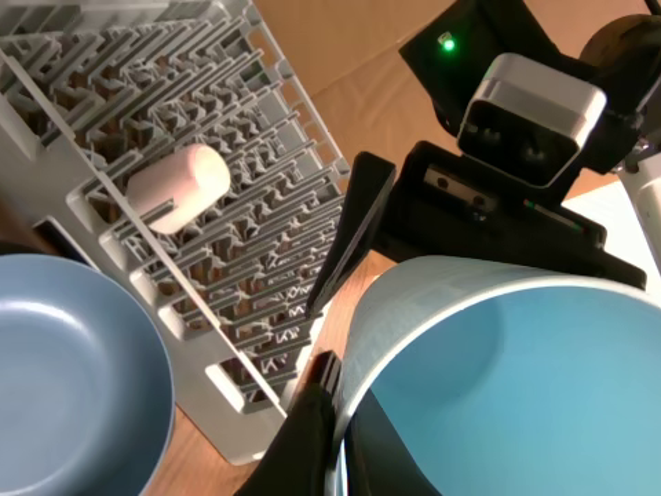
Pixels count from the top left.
Looking through the camera, the pink cup at (181, 186) is about 427 mm away.
Measured from the camera, the spot at (109, 199) is 367 mm away.
Seen from the camera, the spot at (238, 116) lies at a depth of 722 mm.
The spot at (197, 183) is at a depth of 428 mm.
By my estimate, the spot at (116, 208) is 375 mm from the camera.
From the viewpoint of this photo, the spot at (322, 39) is 807 mm away.
Measured from the camera, the spot at (628, 33) is 241 mm away.
The estimated depth of the spot at (124, 420) from the camera is 373 mm.
